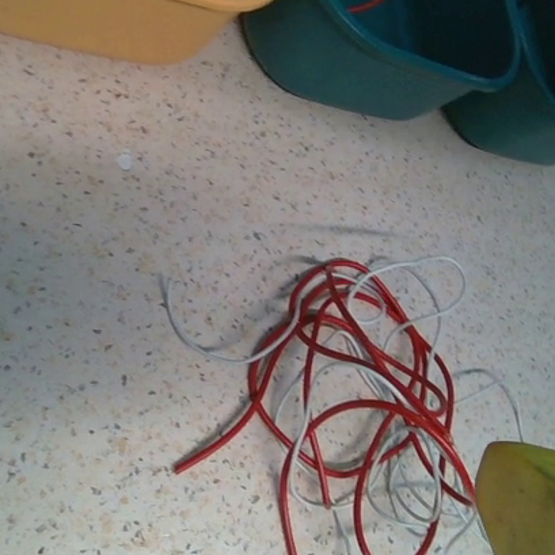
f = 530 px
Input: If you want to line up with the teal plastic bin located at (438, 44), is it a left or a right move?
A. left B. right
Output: B
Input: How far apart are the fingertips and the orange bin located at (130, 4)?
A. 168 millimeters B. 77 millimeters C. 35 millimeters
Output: A
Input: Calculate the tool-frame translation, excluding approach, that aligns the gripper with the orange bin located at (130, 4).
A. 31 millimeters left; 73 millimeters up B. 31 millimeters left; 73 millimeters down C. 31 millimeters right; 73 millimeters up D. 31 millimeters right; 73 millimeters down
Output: A
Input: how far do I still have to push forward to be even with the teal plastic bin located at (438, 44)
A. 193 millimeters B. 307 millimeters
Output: B
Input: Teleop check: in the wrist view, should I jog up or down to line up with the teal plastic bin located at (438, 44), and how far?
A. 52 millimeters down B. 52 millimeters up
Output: B
